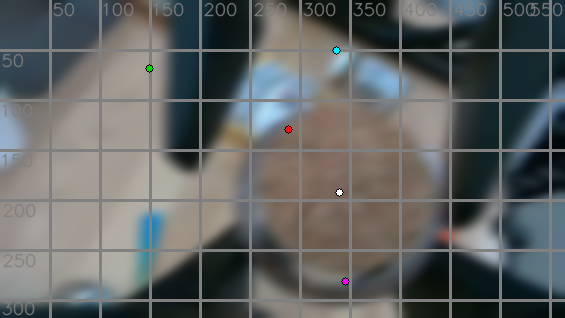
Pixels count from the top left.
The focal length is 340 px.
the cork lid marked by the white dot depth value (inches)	2.2
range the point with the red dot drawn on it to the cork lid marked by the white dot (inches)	0.6
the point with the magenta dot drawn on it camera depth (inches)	2.3
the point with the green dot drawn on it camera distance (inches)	16.3
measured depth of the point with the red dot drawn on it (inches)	2.5
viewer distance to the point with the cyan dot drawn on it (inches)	20.5
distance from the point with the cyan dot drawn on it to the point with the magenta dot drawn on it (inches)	19.8
